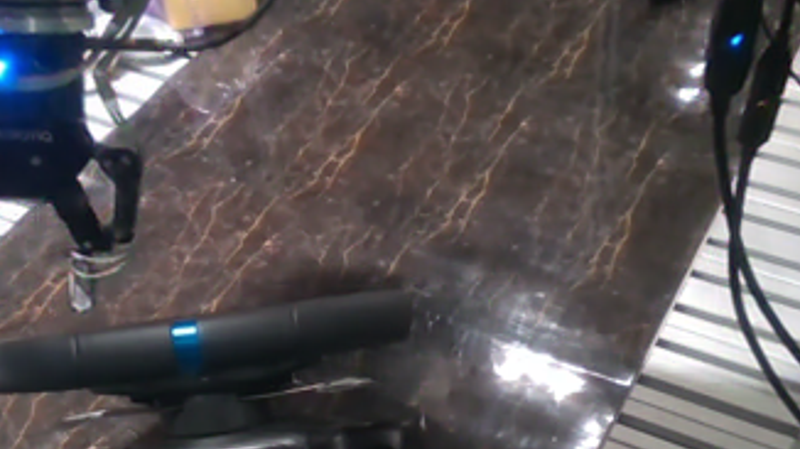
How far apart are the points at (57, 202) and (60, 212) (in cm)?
0.6
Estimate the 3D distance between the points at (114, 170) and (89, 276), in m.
0.071
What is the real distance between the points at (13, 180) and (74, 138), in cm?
4.6
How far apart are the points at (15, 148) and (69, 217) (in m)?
0.050
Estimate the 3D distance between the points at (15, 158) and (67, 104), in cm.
4.8
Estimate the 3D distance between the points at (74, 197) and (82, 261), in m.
0.041
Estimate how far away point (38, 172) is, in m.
0.664
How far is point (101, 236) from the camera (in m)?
0.690
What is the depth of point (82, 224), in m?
0.682
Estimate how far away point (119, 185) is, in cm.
67.5
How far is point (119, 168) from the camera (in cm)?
67.1
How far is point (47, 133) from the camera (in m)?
0.665
